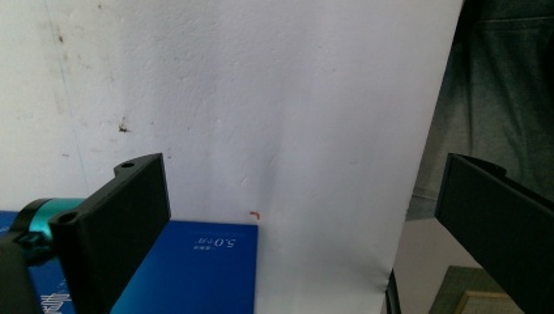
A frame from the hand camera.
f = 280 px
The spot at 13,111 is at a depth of 0.224 meters.
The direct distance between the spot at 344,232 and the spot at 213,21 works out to 0.216 meters.
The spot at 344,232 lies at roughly 0.276 meters from the camera.
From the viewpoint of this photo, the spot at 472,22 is 0.340 meters away.
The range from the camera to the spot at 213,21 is 0.206 meters.
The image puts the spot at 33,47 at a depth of 0.208 meters.
